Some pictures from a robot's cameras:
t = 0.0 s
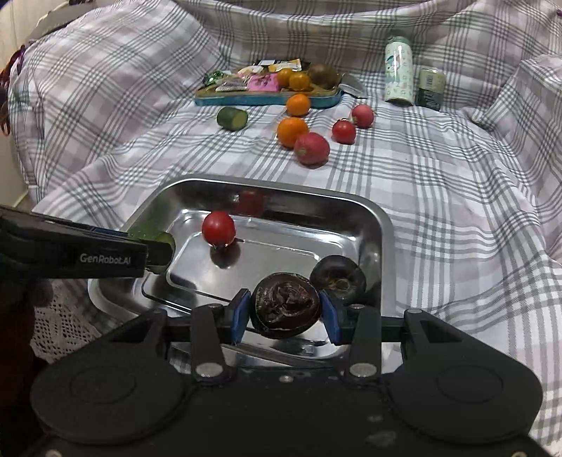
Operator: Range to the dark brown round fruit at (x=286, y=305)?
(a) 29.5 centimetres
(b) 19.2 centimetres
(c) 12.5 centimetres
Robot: (c) 12.5 centimetres
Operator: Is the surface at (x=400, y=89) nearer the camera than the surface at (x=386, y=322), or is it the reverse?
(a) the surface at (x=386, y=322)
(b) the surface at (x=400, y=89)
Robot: (a) the surface at (x=386, y=322)
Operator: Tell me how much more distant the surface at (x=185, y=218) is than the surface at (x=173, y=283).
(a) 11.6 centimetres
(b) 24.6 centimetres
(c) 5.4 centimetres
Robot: (c) 5.4 centimetres
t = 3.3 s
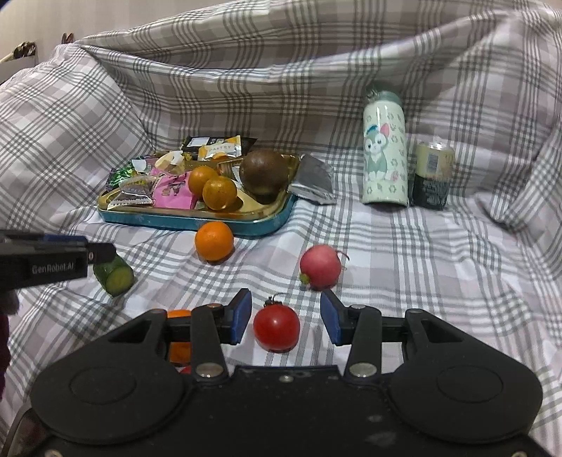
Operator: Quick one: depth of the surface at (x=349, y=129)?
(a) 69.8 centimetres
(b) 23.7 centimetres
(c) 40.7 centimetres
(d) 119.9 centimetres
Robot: (c) 40.7 centimetres
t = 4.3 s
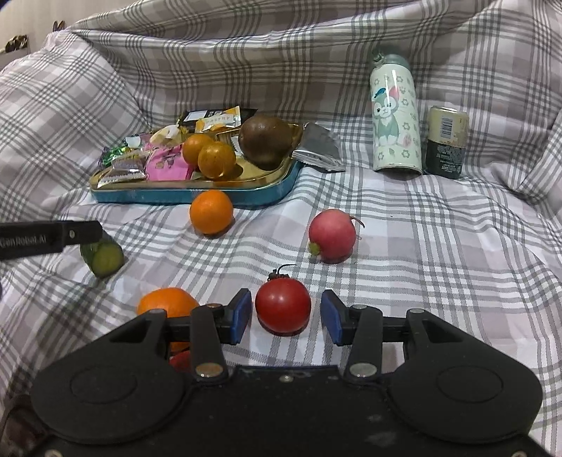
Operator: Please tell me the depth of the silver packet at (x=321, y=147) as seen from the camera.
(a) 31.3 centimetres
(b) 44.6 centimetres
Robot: (a) 31.3 centimetres
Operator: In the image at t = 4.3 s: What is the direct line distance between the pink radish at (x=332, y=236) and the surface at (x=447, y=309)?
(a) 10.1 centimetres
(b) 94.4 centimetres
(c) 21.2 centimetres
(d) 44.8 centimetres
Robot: (a) 10.1 centimetres
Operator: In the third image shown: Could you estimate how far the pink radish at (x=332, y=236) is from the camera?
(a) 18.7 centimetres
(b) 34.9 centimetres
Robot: (a) 18.7 centimetres
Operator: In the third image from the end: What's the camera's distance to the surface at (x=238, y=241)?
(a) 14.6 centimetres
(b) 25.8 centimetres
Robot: (b) 25.8 centimetres
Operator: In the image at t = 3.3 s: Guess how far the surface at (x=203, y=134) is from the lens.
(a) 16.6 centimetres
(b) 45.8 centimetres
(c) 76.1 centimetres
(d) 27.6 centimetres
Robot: (b) 45.8 centimetres
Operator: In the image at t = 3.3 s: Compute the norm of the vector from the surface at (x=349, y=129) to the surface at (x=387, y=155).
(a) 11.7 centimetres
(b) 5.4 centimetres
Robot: (a) 11.7 centimetres
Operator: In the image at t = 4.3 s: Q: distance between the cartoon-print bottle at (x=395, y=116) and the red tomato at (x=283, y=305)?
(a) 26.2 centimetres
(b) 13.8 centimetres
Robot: (a) 26.2 centimetres
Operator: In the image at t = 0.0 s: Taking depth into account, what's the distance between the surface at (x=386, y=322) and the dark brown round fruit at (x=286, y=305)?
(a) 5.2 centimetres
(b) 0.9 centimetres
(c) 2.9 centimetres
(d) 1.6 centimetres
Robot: (a) 5.2 centimetres
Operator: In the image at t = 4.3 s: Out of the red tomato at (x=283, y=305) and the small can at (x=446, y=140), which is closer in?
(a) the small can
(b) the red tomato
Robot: (b) the red tomato
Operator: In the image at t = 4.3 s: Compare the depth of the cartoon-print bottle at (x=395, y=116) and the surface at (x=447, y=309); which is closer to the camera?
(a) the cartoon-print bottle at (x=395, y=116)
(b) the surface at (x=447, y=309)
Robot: (b) the surface at (x=447, y=309)
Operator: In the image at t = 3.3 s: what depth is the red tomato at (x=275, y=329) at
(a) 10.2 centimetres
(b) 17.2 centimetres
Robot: (b) 17.2 centimetres
